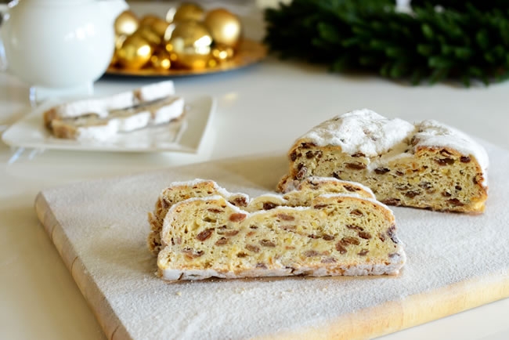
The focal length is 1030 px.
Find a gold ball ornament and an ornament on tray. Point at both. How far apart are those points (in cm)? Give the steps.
Gold ball ornament: at (190, 45), depth ≈ 122.8 cm
Ornament on tray: at (223, 27), depth ≈ 129.6 cm
Gap across the image ≈ 4.8 cm
Depth gap = 129.6 - 122.8 = 6.8 cm
Total distance = √(gap across the image² + depth gap²) = √(4.8² + 6.8²) = 8.3 cm
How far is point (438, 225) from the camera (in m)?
0.858
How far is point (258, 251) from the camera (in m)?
0.784
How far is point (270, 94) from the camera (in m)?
1.223
